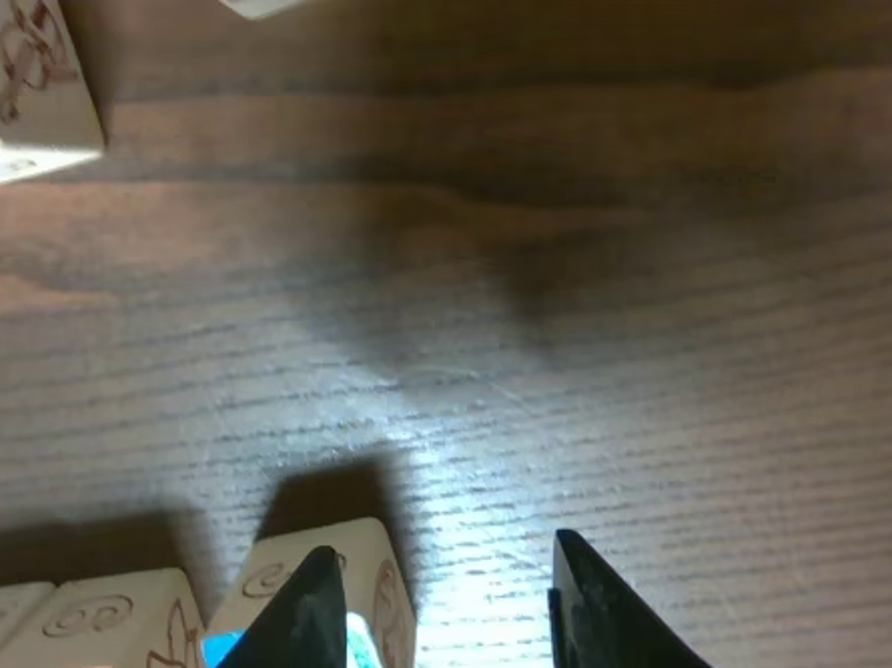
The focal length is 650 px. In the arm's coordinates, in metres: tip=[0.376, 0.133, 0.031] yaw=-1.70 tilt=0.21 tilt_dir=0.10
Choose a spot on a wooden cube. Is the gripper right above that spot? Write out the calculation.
Wooden cube: at (379, 608)
Where the gripper would land: (438, 483)
Gap right in the picture ~ -0.010 m
Gap up in the picture ~ -0.018 m
Picture right, in the arm's axes = (cos(yaw), sin(yaw)) = (cos(-1.70), sin(-1.70)) = (-0.129, -0.992)
Picture up, in the arm's axes = (-sin(yaw), cos(yaw)) = (0.992, -0.129)
Move = gap right * picture right + gap up * picture up = -0.010 * (-0.129, -0.992) + (-0.018) * (0.992, -0.129) = (-0.017, 0.012) m
Target = tip + move = (0.376, 0.133) + (-0.017, 0.012) = (0.359, 0.145) m
Length of the move = sqrt((-0.017)**2 + 0.012**2) = 0.021 m
Lined up (within 0.02 m)? 0.021 >= 0.02, so no
